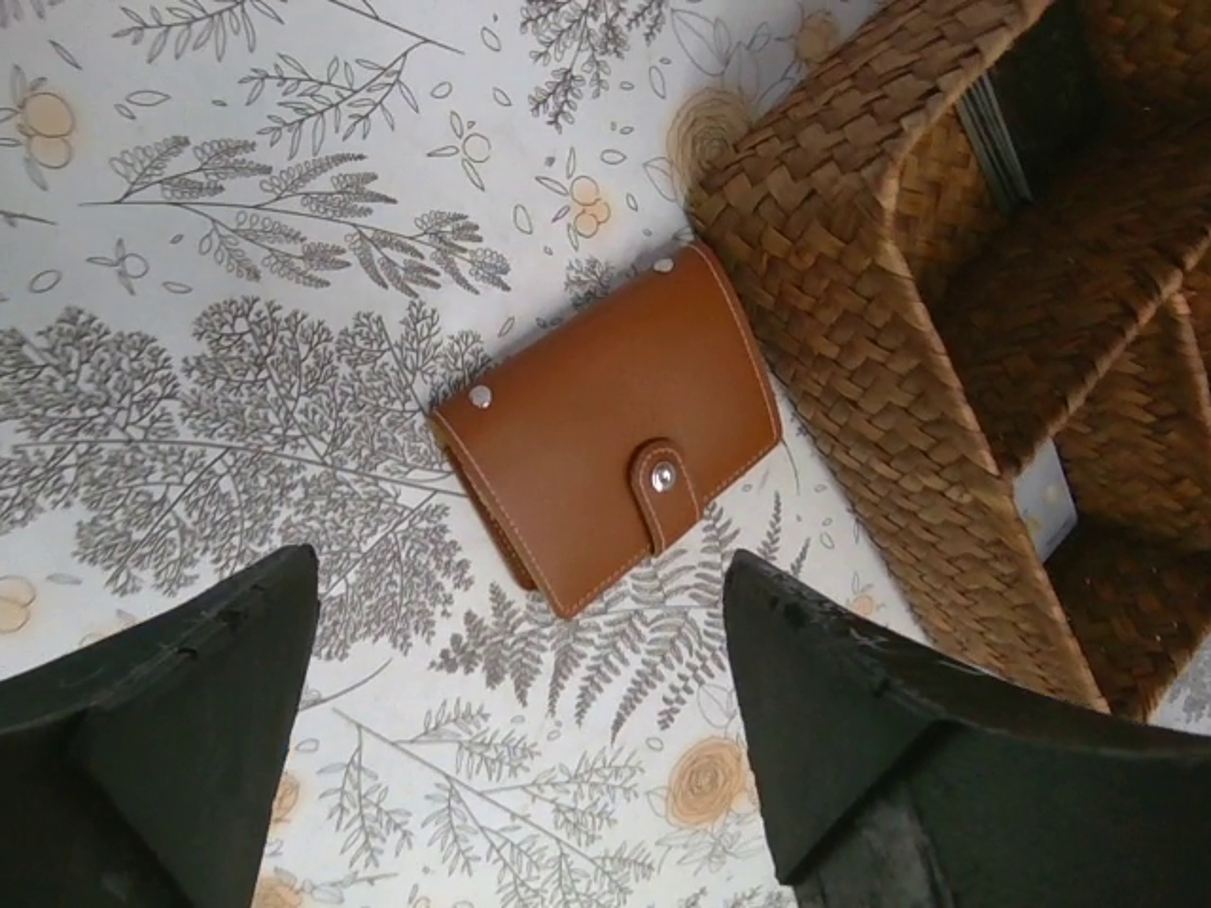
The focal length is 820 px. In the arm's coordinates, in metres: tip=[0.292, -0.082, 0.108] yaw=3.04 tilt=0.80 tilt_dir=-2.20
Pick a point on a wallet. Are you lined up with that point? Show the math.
Wallet: pixel (596, 436)
Going straight down, the gripper lands at: (363, 466)
Error right in the image ≈ 0.068 m
Error up in the image ≈ 0.006 m
Image right, in the arm's axes = (cos(yaw), sin(yaw)) = (cos(3.04), sin(3.04)) = (-0.995, 0.101)
Image up, in the arm's axes = (-sin(yaw), cos(yaw)) = (-0.101, -0.995)
Move = error right × image right + error up × image up = 0.068 × (-0.995, 0.101) + 0.006 × (-0.101, -0.995) = (-0.068, 0.001) m
Goal = tip + move = (0.292, -0.082) + (-0.068, 0.001) = (0.224, -0.081) m
Distance to move = √((-0.068)² + 0.001²) = 0.068 m
Lined up (within 0.02 m)? 0.068 ≥ 0.02, so no
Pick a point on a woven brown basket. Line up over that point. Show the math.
Woven brown basket: pixel (1098, 322)
Going straight down, the gripper lands at: (363, 466)
Error right in the image ≈ 0.224 m
Error up in the image ≈ 0.040 m
Image right, in the arm's axes = (cos(yaw), sin(yaw)) = (cos(3.04), sin(3.04)) = (-0.995, 0.101)
Image up, in the arm's axes = (-sin(yaw), cos(yaw)) = (-0.101, -0.995)
Move = error right × image right + error up × image up = 0.224 × (-0.995, 0.101) + 0.040 × (-0.101, -0.995) = (-0.227, -0.017) m
Goal = tip + move = (0.292, -0.082) + (-0.227, -0.017) = (0.065, -0.099) m
Distance to move = √((-0.227)² + (-0.017)²) = 0.228 m
Lined up before moving (within 0.02 m)? 0.228 ≥ 0.02, so no
